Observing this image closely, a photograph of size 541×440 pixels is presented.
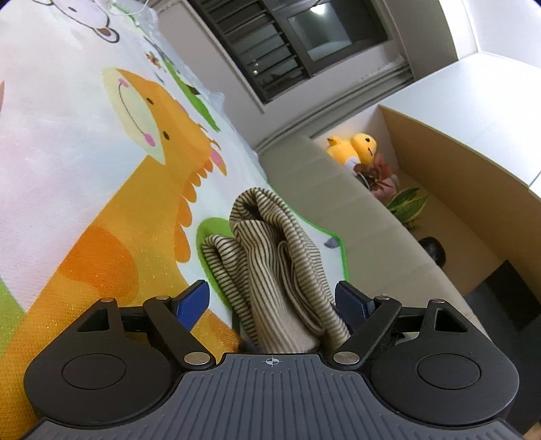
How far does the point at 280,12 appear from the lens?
1.594 m

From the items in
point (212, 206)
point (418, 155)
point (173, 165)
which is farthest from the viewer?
point (418, 155)

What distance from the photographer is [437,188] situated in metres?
1.259

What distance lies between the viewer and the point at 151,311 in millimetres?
82

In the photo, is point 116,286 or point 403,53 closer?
point 116,286

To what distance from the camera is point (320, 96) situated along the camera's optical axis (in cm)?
200.8

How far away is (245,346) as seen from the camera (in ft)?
0.589

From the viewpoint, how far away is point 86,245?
0.330 feet

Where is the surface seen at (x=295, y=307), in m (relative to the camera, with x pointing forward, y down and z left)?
(0.184, 0.062, -0.018)

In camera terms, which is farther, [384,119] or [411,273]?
[384,119]

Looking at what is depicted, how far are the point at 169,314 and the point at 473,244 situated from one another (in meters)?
1.423

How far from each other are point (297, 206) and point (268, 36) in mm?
1734

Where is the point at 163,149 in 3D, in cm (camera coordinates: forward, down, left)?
(25.4, -8.3, 11.8)

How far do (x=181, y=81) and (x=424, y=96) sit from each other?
4.518ft

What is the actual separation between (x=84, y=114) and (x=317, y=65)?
2.296 metres

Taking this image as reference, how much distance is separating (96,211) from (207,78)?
2066mm

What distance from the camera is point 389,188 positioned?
1192mm

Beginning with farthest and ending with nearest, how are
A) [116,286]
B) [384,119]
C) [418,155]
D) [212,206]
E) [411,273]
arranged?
[384,119] → [418,155] → [411,273] → [212,206] → [116,286]

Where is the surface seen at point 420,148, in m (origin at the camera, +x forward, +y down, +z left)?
(1.221, -0.431, -0.853)

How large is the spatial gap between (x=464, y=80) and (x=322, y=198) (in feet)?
4.458

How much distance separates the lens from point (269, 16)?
1.611 metres

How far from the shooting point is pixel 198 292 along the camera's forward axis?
4.77 inches

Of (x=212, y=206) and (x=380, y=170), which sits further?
(x=380, y=170)
